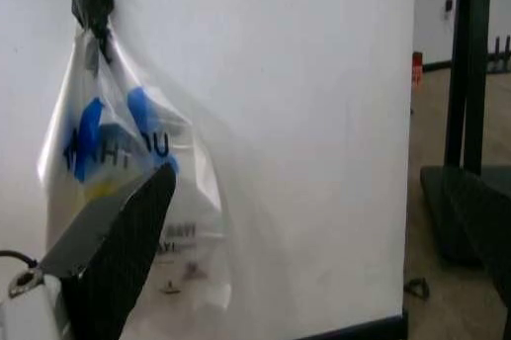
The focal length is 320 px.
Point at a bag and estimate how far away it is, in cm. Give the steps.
Pixel: (115, 129)
Edges: (43, 149), (195, 132)
Size in pixels = √((195 - 43)² + (149 - 132)²) = 153 px
Real size ≈ 21.1 cm
Depth = focal length · real size / size in pixels = 320 · 21.1 / 153 = 44.1 cm
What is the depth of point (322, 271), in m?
0.65
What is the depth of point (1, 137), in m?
0.51
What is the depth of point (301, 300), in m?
0.66
